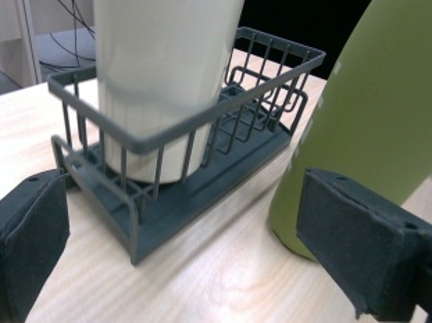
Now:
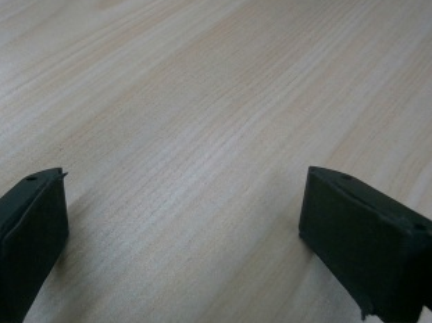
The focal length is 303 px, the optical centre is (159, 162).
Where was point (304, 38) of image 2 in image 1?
out of view
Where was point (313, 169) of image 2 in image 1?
on the gripper
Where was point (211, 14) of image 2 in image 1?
out of view
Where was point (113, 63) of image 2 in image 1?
out of view
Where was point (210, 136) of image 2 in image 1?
out of view
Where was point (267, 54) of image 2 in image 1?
out of view
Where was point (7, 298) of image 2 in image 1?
on the gripper
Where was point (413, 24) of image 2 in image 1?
out of view
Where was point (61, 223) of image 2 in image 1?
on the gripper
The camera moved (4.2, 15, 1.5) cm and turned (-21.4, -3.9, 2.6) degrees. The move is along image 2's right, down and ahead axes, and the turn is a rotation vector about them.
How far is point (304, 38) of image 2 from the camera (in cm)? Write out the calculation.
Match in image 1: out of view, so can't triangulate
Estimated depth ≈ 15.1 cm
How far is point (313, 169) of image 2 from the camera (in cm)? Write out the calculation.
Match in image 1: it moves with the camera, so can't triangulate
Estimated depth ≈ 8.8 cm
